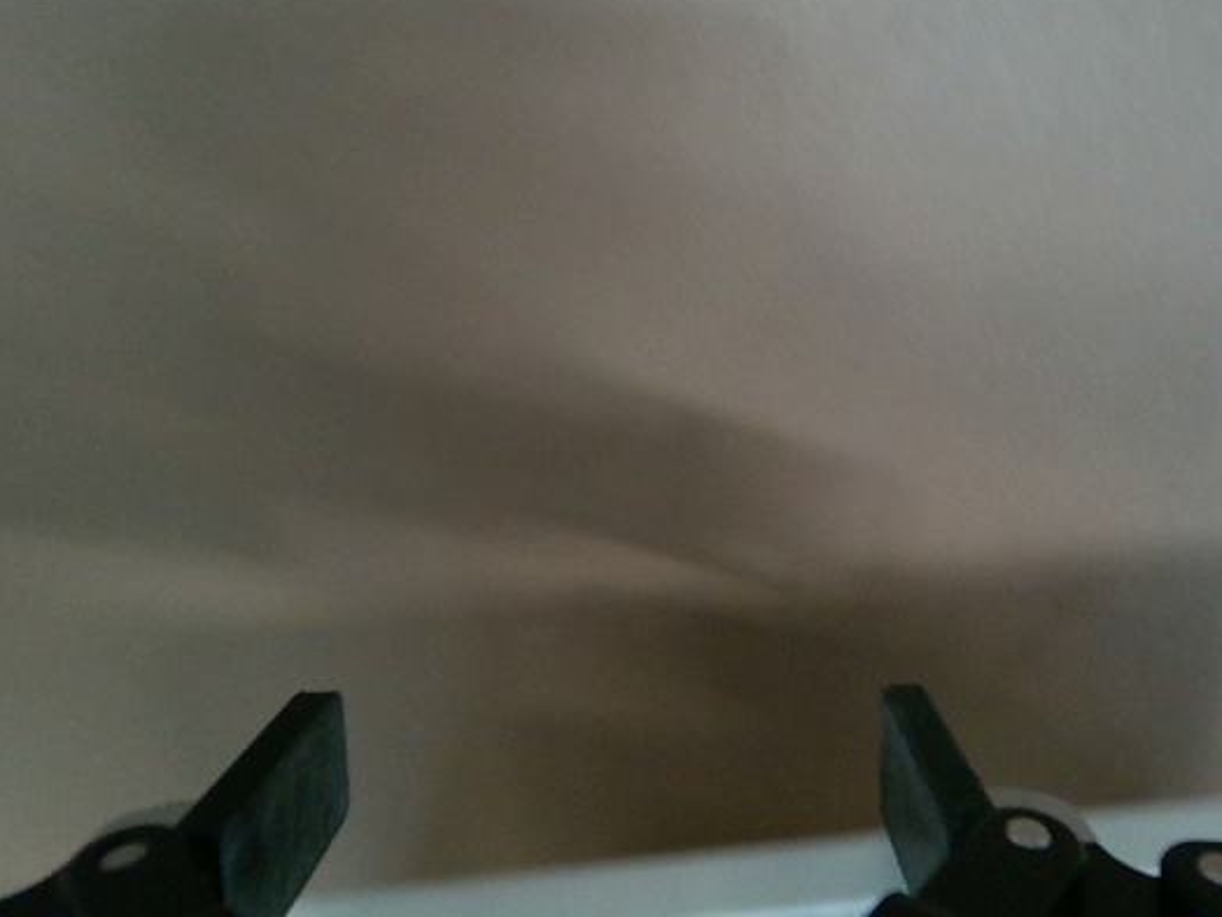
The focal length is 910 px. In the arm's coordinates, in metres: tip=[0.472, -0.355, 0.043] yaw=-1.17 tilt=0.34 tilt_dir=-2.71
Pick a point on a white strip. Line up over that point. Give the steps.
White strip: at (714, 876)
Where the gripper would land: (625, 560)
Offset right in the picture ≈ 0.019 m
Offset up in the picture ≈ -0.074 m
Picture right, in the arm's axes = (cos(yaw), sin(yaw)) = (cos(-1.17), sin(-1.17)) = (0.390, -0.921)
Picture up, in the arm's axes = (-sin(yaw), cos(yaw)) = (0.921, 0.390)
Move = offset right × picture right + offset up × picture up = 0.019 × (0.390, -0.921) + (-0.074) × (0.921, 0.390) = (-0.061, -0.046) m
Target = tip + move = (0.472, -0.355) + (-0.061, -0.046) = (0.411, -0.401) m
Length of the move = √((-0.061)² + (-0.046)²) = 0.076 m
Lined up before moving (within 0.02 m)? 0.076 ≥ 0.02, so no
